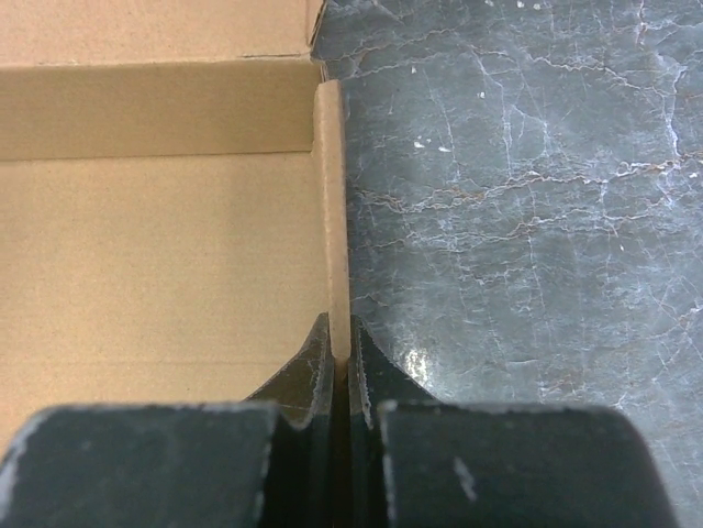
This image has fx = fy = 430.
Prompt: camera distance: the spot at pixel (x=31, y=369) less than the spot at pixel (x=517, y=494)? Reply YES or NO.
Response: NO

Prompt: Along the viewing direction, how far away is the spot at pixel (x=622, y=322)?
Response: around 17.1 centimetres

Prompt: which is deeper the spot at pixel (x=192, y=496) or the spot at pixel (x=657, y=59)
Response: the spot at pixel (x=657, y=59)

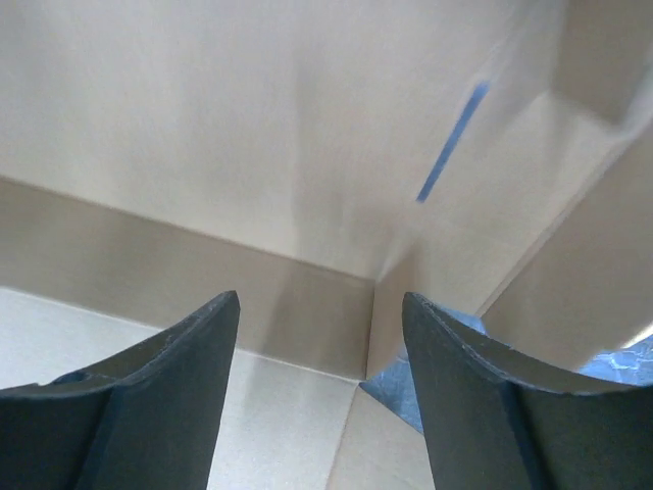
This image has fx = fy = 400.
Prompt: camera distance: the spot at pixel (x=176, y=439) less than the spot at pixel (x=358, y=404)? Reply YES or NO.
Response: YES

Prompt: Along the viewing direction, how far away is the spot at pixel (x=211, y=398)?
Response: around 11.6 centimetres

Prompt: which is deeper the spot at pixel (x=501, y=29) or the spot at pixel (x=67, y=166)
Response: the spot at pixel (x=67, y=166)

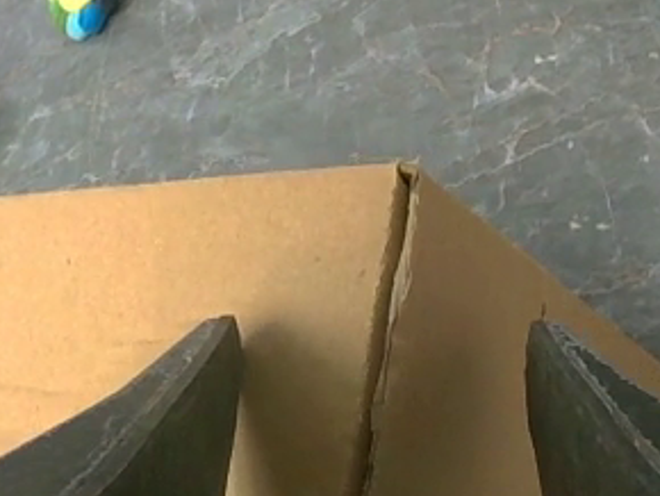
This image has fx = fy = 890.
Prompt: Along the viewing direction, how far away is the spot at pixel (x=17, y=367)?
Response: around 18.4 centimetres

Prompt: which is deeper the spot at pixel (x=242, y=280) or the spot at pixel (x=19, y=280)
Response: the spot at pixel (x=19, y=280)

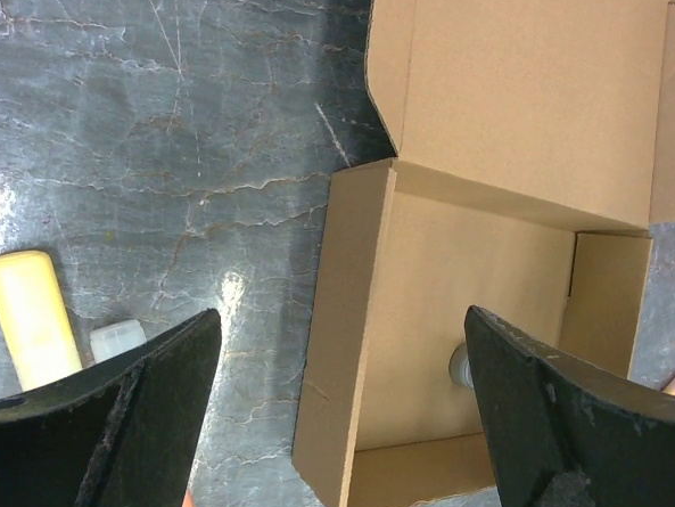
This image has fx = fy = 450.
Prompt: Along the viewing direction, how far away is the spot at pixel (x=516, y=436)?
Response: around 10.2 centimetres

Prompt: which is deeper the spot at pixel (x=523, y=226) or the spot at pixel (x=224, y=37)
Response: the spot at pixel (x=523, y=226)

